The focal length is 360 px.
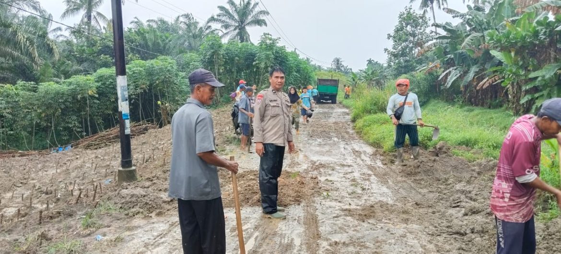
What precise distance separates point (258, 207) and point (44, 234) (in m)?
2.60

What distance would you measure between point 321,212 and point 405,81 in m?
3.59

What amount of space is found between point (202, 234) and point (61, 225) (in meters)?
2.79

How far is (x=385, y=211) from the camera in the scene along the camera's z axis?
4.96 metres

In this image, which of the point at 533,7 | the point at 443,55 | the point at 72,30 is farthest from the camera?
the point at 72,30

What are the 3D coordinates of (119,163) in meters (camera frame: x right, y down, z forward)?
(-3.83, 0.86, 8.58)

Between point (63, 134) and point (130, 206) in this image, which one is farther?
point (63, 134)

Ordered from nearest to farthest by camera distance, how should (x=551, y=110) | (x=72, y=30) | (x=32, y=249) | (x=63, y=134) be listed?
(x=551, y=110), (x=32, y=249), (x=63, y=134), (x=72, y=30)

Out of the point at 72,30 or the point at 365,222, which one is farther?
the point at 72,30

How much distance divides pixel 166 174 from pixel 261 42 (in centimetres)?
1766

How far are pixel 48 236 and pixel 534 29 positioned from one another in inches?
534

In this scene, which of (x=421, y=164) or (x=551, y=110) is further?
(x=421, y=164)

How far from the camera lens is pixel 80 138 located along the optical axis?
15.8 metres

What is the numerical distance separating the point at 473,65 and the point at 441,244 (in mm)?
15654

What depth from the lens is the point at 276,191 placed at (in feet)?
15.7

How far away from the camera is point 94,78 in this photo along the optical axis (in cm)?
1609

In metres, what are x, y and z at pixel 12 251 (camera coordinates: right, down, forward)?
(-2.85, 1.32, 3.85)

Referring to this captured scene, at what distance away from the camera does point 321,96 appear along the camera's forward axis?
30953mm

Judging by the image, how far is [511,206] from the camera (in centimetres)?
263

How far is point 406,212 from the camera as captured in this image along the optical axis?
4918 millimetres

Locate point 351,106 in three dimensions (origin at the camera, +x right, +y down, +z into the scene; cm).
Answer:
(468, -133, 2394)

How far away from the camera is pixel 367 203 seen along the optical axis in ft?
17.5

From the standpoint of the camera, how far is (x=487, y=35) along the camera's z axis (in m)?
12.8
